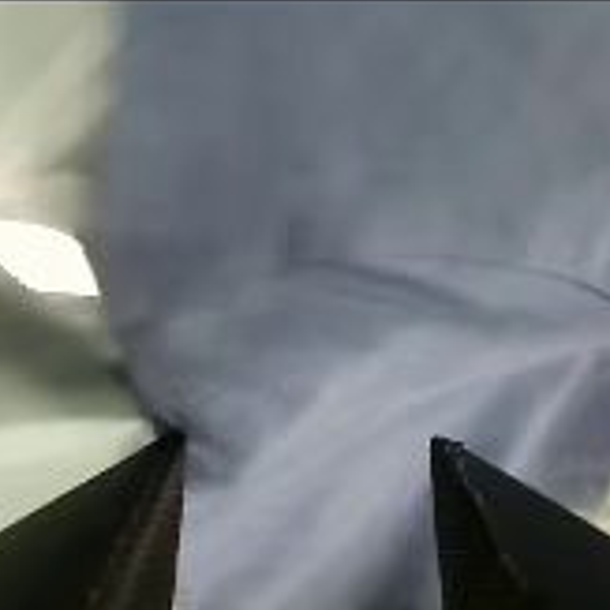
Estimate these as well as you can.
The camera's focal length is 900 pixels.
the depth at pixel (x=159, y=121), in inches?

around 5.1 in

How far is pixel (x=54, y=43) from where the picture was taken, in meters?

around 0.113 m

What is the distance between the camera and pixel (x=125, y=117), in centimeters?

around 12.5 cm

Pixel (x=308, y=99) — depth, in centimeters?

around 14.2 cm

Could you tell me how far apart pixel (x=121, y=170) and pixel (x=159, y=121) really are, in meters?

around 0.009 m

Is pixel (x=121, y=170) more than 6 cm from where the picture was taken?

yes

